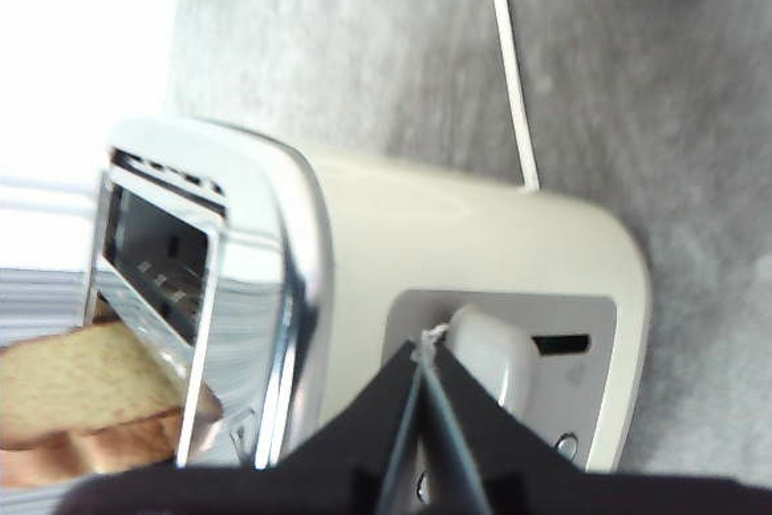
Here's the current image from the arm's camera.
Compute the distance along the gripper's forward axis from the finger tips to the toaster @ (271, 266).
Approx. 2.9 centimeters.
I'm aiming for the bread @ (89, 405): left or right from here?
Left!
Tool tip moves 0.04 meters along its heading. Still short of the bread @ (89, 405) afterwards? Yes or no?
Yes.
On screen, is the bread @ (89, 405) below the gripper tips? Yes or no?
Yes.
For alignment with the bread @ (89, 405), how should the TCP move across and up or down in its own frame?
Go 12.0 centimeters left and 6.0 centimeters down.
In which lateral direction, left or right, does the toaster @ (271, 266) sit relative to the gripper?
Left, as far as I can tell.
